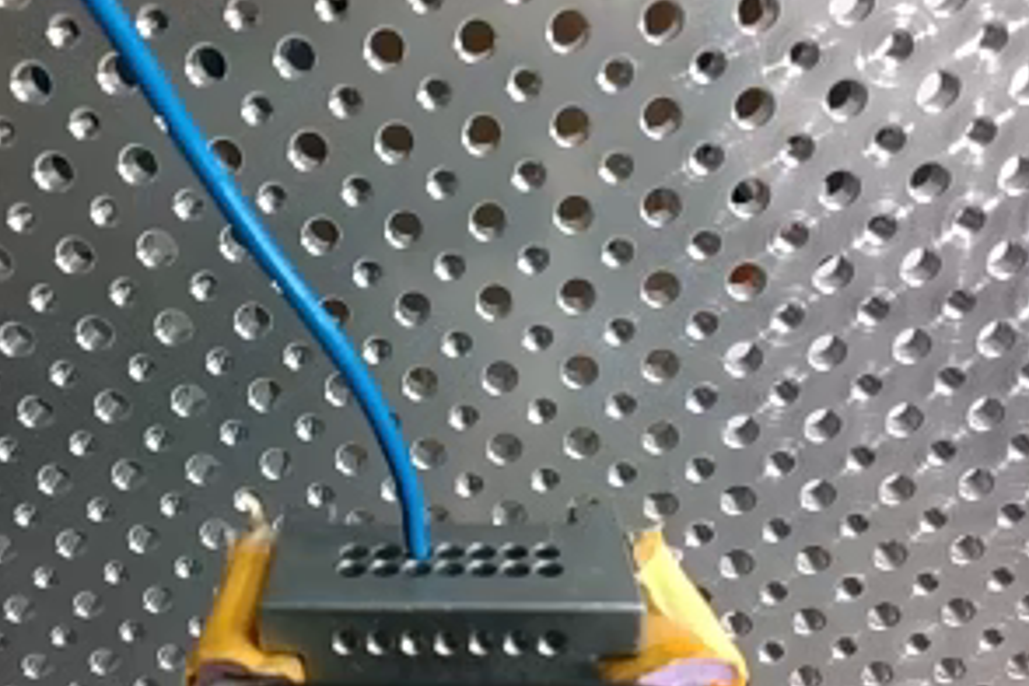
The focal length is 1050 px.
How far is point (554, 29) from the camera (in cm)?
23.1
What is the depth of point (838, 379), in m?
0.263
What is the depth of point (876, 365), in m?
0.262
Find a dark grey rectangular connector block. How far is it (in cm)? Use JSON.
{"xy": [519, 607], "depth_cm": 11.2}
